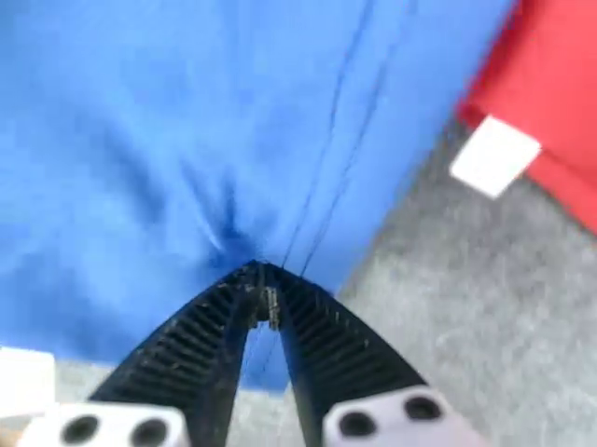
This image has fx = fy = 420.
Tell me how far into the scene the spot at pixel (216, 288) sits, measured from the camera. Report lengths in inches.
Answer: Approx. 4.5 inches.
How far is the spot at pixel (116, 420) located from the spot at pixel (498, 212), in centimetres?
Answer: Approx. 11.1 centimetres.
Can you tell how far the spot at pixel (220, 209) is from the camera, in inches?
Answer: Approx. 5.3 inches.
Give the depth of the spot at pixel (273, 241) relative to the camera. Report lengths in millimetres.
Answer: Approx. 135 millimetres.
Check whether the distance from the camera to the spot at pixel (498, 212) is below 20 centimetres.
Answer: Yes.
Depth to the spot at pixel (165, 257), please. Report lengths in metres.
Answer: Approx. 0.143 metres.
